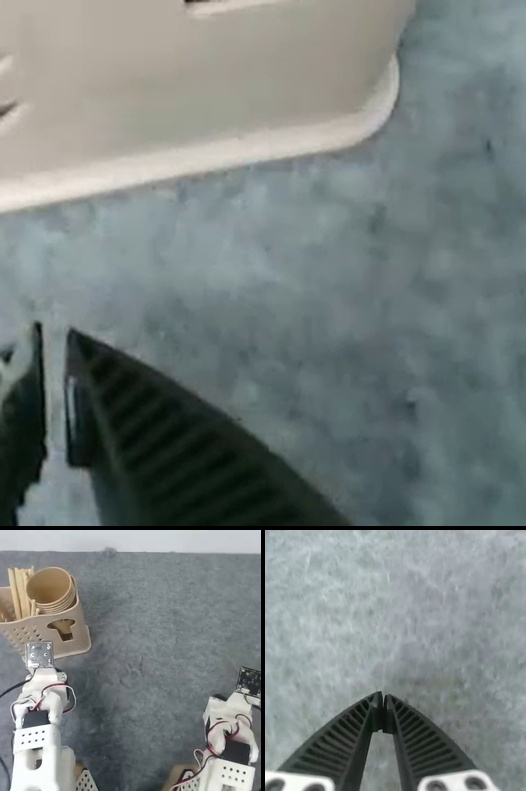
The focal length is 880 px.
distance camera to pixel 293,365:
6.5 inches
range to pixel 378,313:
6.6 inches
pixel 102,65 depth estimate:
5.5 inches
nearer to lens (pixel 296,59 / pixel 318,135):
pixel 296,59
